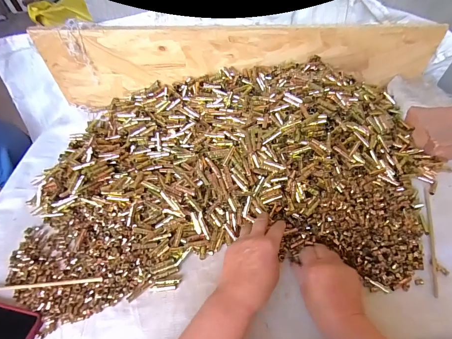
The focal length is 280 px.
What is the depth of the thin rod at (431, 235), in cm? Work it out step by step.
Edge pixels: (426, 186), (436, 298)
Actual size ~ 19.8 cm
Size in pixels = sqrt((436 - 426)**2 + (298 - 186)**2) = 112 px
Distance from the camera = focal length * actual size / size in pixels = 280 * 19.8 / 112 = 49.5 cm
